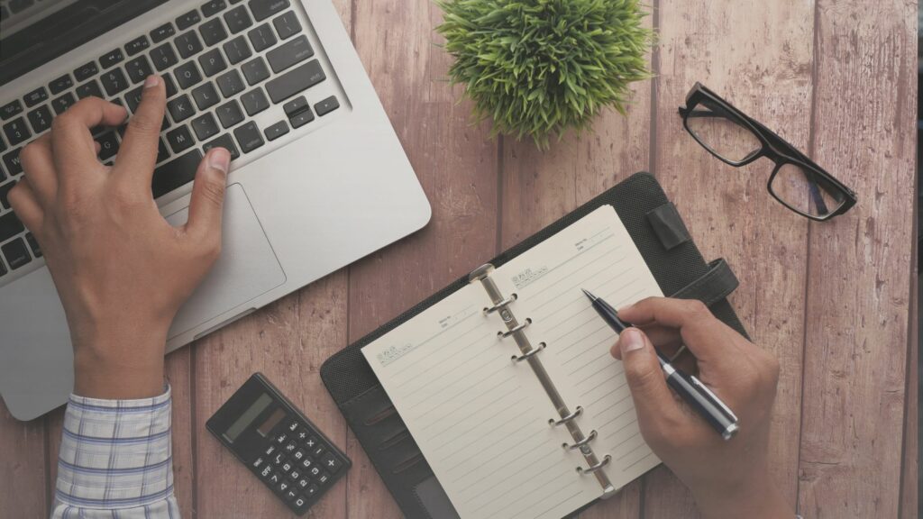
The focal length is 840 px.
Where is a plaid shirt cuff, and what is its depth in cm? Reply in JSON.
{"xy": [116, 454], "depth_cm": 55.5}
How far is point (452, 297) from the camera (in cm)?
57.1
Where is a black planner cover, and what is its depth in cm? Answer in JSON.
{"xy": [379, 409], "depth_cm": 57.8}
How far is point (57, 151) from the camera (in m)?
0.534
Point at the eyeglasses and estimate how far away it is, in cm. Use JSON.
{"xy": [764, 142], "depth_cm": 57.2}
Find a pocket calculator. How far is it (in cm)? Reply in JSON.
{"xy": [278, 443], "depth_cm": 59.1}
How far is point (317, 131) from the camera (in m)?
0.551
